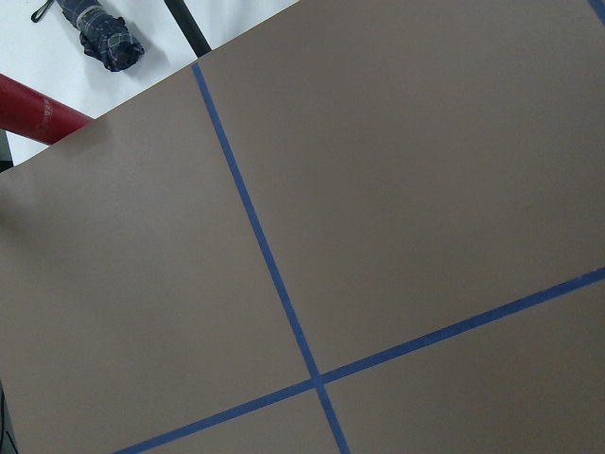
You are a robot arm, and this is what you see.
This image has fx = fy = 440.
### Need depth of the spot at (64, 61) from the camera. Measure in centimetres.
70.8 centimetres

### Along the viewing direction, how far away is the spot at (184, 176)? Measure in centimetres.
51.9 centimetres

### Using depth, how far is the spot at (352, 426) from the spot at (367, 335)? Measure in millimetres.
91 millimetres

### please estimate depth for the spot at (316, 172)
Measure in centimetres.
47.6 centimetres

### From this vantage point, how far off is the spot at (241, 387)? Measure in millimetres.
472 millimetres

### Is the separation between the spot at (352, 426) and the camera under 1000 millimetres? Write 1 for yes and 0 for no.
1

